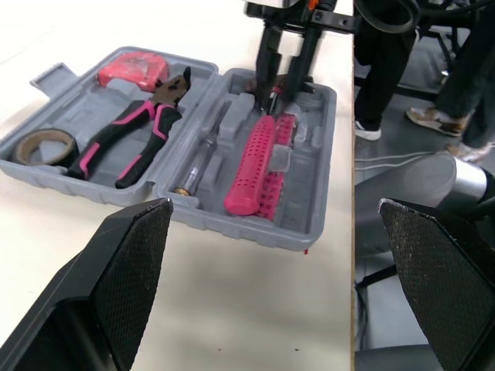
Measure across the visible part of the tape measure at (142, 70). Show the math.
Real size ≈ 6.4 cm
Edge pixels: (105, 66), (168, 74)
Size in pixels = √((168 - 105)² + (74 - 66)²) = 64 px
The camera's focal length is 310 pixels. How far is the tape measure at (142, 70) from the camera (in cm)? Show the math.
Depth = focal length · real size / size in pixels = 310 · 6.4 / 64 = 31.0 cm
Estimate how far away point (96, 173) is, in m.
0.23
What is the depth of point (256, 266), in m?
0.20
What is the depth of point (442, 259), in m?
0.07
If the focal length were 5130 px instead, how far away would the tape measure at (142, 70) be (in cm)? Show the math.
Depth = focal length · real size / size in pixels = 5130 · 6.4 / 64 = 513.0 cm
